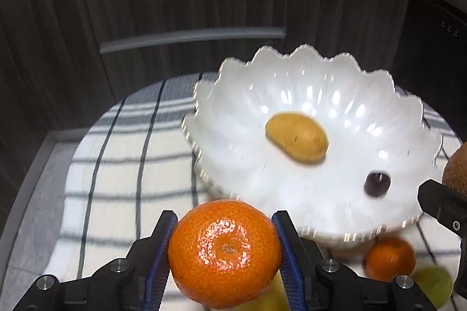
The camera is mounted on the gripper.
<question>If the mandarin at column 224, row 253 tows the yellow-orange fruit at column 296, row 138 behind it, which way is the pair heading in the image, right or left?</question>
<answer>Left.</answer>
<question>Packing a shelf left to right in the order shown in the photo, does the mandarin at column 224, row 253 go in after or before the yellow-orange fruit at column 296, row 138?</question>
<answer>Before.</answer>
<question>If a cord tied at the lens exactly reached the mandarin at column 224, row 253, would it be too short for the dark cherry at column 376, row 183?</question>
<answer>Yes.</answer>
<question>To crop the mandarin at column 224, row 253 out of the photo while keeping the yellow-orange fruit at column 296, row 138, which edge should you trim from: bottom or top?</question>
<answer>Bottom.</answer>
